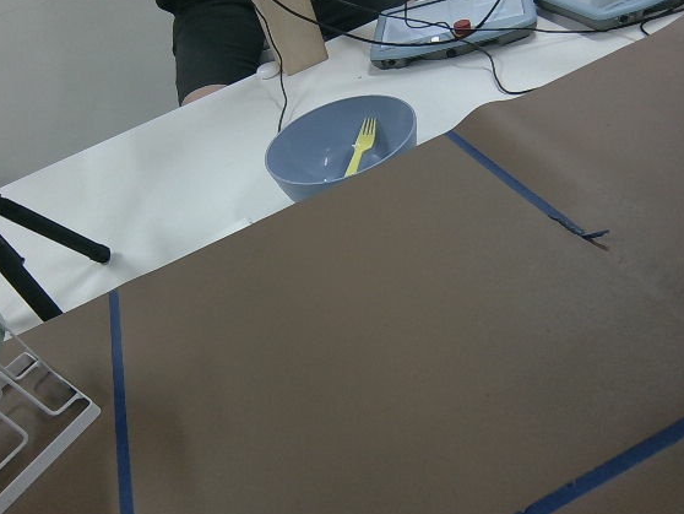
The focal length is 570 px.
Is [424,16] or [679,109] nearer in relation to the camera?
[679,109]

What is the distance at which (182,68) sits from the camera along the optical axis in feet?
4.285

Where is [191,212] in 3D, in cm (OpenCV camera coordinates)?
(-22.6, -6.6, 87.2)

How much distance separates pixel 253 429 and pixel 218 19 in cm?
113.1

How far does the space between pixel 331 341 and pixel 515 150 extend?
277mm

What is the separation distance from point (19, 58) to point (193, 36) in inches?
44.69

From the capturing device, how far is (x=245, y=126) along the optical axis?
40.73 inches

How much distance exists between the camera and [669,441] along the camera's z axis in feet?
1.061

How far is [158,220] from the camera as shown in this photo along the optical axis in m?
0.882

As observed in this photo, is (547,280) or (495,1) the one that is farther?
(495,1)

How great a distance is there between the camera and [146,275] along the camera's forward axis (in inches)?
23.70

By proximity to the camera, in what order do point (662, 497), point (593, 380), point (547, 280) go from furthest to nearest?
point (547, 280), point (593, 380), point (662, 497)

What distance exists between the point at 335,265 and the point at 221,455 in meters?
0.195

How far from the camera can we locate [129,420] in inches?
18.22

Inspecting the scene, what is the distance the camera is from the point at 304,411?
418 mm

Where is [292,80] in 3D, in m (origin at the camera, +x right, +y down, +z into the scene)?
(-0.096, -0.343, 1.123)

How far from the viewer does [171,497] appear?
0.399 m

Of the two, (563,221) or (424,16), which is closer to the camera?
(563,221)

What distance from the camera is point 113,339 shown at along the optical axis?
544 millimetres

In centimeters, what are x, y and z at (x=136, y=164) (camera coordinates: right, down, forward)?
(-37.2, -16.7, 105.3)

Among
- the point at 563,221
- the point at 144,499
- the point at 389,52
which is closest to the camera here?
the point at 144,499

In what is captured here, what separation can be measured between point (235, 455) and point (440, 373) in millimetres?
158

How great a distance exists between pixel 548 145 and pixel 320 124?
327 millimetres
